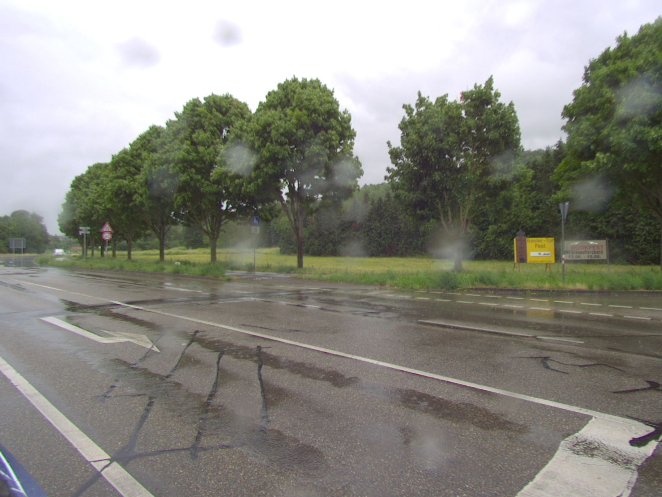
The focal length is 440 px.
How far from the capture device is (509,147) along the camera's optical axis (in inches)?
806

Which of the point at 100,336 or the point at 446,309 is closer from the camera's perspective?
the point at 446,309

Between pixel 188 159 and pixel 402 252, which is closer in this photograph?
pixel 188 159

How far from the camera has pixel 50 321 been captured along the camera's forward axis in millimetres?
9123

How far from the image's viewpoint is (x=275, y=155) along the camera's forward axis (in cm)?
2247

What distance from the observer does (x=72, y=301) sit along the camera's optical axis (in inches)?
484

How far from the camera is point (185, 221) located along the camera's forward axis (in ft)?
125

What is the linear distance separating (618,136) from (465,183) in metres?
6.48

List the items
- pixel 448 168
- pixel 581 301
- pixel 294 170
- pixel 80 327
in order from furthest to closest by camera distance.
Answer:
pixel 294 170 > pixel 448 168 > pixel 581 301 > pixel 80 327

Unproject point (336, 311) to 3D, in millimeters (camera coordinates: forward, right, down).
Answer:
(10266, 134, 1437)

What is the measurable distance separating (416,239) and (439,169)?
1427 inches

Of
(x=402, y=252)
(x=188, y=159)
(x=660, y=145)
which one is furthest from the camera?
(x=402, y=252)

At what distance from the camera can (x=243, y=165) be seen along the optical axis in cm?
2386

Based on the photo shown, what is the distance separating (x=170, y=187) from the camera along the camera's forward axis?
29.1 metres

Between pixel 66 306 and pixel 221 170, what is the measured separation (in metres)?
13.9

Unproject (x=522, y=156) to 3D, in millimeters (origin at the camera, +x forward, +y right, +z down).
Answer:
(20004, 8953, -4165)

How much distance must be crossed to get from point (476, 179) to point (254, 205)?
15089 millimetres

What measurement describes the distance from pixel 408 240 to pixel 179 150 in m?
33.7

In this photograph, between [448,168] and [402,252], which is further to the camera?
[402,252]

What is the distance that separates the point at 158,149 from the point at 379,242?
33938mm

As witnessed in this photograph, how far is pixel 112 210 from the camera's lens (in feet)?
129

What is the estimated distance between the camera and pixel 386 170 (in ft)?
70.7

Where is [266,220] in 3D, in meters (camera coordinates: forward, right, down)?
(33.63, -4.85, -2.05)
